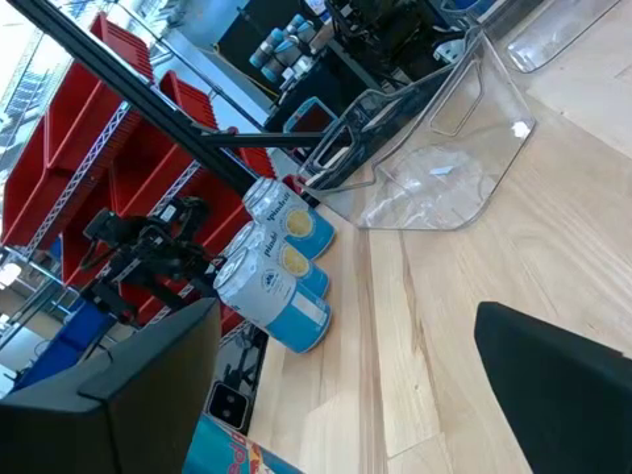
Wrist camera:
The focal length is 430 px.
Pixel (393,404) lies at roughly 31.3 centimeters from the camera.
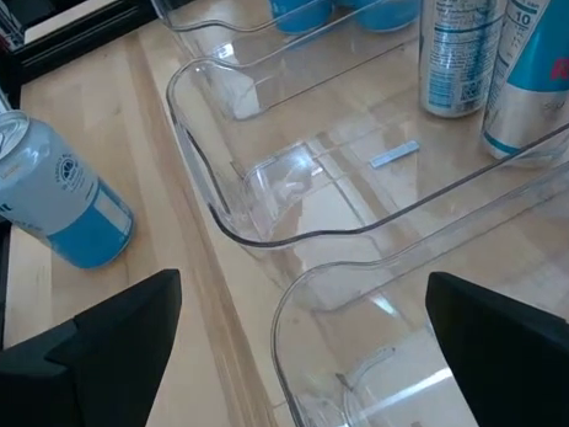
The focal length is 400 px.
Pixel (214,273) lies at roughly 29.2 centimeters from the camera.
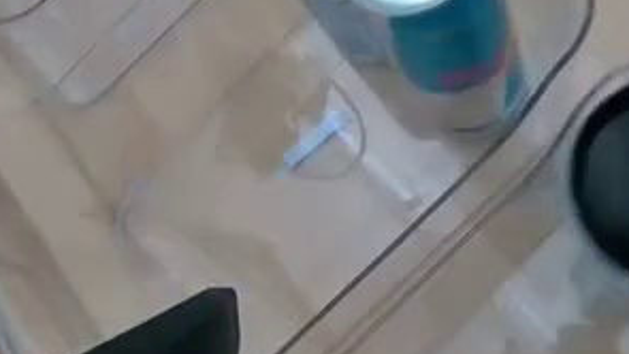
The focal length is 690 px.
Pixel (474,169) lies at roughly 33.3 centimeters from the camera.
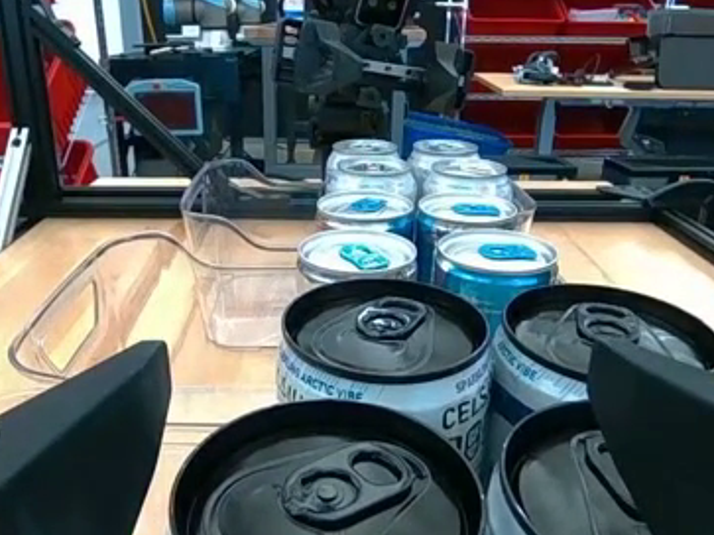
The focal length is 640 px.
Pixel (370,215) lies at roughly 33.3 centimeters from the camera.
